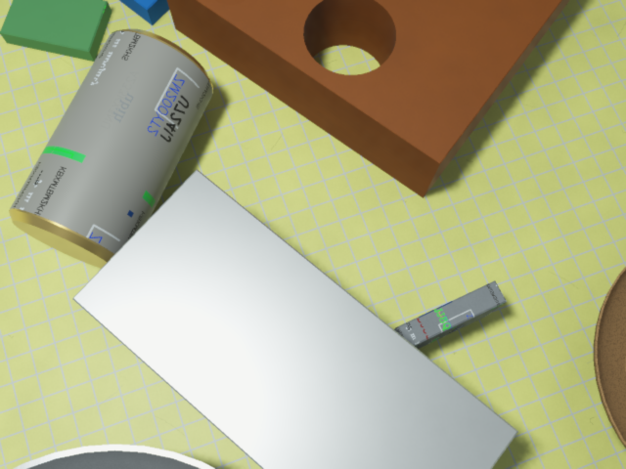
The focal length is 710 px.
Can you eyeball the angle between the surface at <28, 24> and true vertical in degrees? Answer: 90
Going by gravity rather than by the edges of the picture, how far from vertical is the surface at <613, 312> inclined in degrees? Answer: 42
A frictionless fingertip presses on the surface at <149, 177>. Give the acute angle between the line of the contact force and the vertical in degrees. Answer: 63
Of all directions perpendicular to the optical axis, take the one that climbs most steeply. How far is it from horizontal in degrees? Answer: 17
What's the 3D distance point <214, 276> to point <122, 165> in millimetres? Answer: 87
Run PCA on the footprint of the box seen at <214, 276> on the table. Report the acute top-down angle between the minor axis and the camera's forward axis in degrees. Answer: 40
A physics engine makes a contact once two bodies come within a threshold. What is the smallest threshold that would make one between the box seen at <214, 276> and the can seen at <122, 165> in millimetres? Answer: 13
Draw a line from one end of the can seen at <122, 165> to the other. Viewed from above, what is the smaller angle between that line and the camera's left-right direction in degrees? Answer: 68
